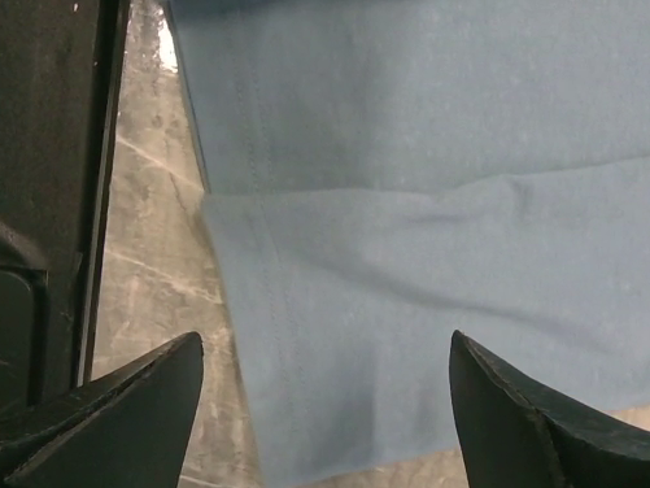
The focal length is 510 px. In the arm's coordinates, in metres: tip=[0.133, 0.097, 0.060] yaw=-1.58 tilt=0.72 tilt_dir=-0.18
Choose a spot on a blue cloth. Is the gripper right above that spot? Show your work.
Blue cloth: at (441, 155)
Where the gripper would land: (309, 306)
Offset right in the image ≈ 0.052 m
Offset up in the image ≈ 0.058 m
Image right, in the arm's axes = (cos(yaw), sin(yaw)) = (cos(-1.58), sin(-1.58)) = (-0.009, -1.000)
Image up, in the arm's axes = (-sin(yaw), cos(yaw)) = (1.000, -0.009)
Move = offset right × image right + offset up × image up = 0.052 × (-0.009, -1.000) + 0.058 × (1.000, -0.009) = (0.058, -0.053) m
New position = tip + move = (0.133, 0.097) + (0.058, -0.053) = (0.191, 0.044) m
Length of the move = √(0.058² + (-0.053)²) = 0.079 m
Lined up (within 0.02 m)? 0.079 ≥ 0.02, so no
